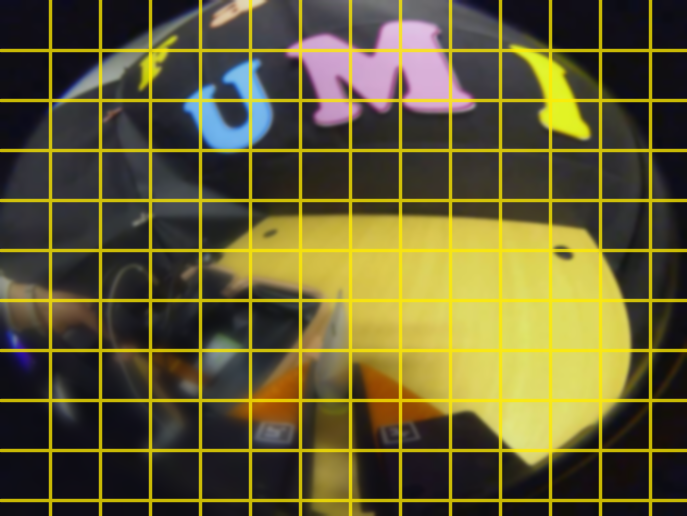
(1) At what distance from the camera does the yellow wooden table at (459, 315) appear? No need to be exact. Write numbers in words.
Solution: Three hundred thirty-one millimetres.
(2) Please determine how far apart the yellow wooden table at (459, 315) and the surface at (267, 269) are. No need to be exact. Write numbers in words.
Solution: Four hundred seventy-four millimetres.
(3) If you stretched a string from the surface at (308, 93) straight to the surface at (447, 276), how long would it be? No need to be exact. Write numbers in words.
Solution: Five hundred forty-seven millimetres.
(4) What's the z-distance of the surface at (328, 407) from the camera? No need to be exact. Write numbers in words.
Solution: One hundred three millimetres.
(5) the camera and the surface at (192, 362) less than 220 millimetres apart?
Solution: No.
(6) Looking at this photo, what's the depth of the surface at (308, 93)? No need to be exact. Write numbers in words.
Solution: Three hundred ninety-five millimetres.
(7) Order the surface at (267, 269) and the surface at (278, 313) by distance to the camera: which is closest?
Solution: The surface at (278, 313).
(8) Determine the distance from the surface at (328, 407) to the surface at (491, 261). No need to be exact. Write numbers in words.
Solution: Four hundred forty-nine millimetres.
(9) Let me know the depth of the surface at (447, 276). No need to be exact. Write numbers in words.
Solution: Four hundred twelve millimetres.
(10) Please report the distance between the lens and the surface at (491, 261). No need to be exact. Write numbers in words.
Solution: Four hundred eight millimetres.
